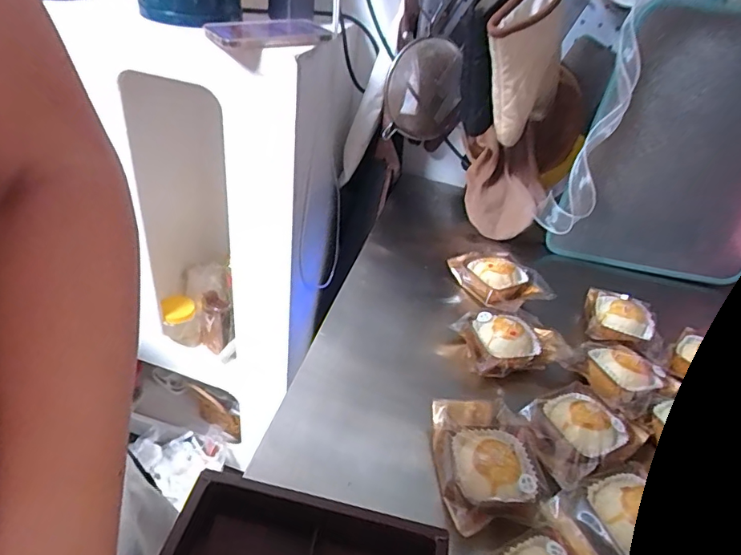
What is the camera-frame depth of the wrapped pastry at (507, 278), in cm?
66.0
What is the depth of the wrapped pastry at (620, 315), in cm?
61.7
